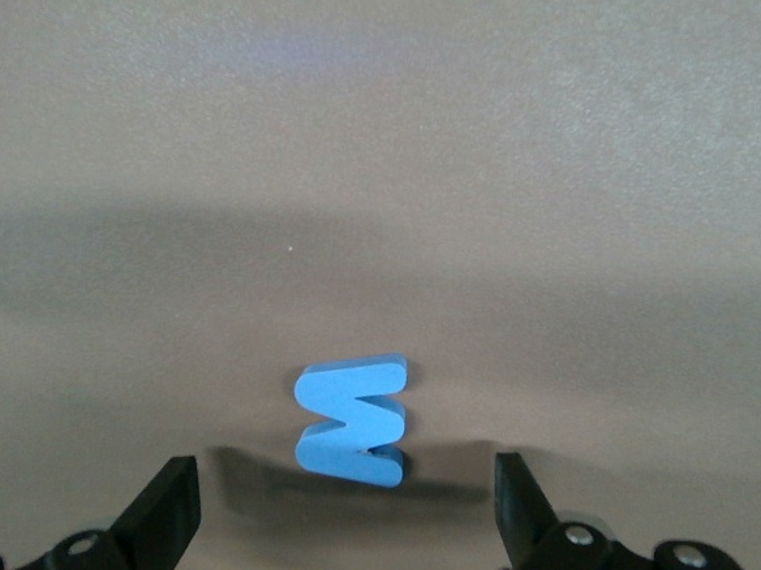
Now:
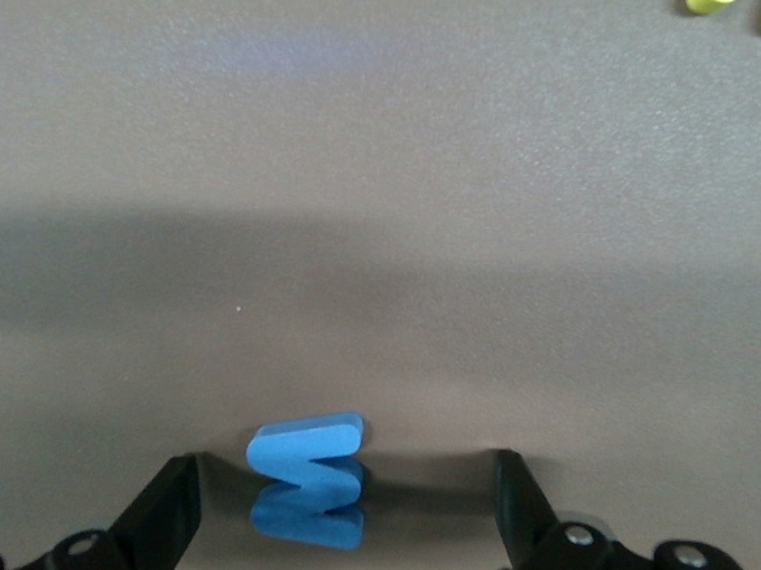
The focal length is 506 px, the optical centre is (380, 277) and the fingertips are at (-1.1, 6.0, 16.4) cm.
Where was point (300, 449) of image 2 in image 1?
[346, 386]
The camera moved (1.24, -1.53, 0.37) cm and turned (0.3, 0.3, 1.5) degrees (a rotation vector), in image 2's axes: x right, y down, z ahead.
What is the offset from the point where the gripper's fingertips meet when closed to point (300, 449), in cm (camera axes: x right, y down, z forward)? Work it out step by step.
In image 1: (346, 386)
Lens distortion: small
Corrected for the turn = (346, 386) rotated by (-0.3, -0.3, -1.5) degrees = (346, 390)
Shift in y = 390 - 449 = -59 px
Pixels from centre = 390 - 277 = 113 px
Depth = (focal length · move down - pixels from centre · move ahead) / shift = (506 · (-1.53) - 113 · 0.37) / (-59) = (-774.18 - 41.81) / (-59) = -815.99 / (-59) = 13.8 cm
Right of the camera = (x - centre x) · depth / focal length = (300 - 380) · 13.8 / 506 = -2.2 cm
Down from the camera = (y - centre y) · depth / focal length = (449 - 277) · 13.8 / 506 = 4.7 cm
Offset = (right, down, depth) - fingertips = (-2.2, 4.7, 13.8) - (-1.1, 6.0, 16.4) = (-1.1, -1.3, -2.6) cm
Is that point where the fingertips would close? maybe
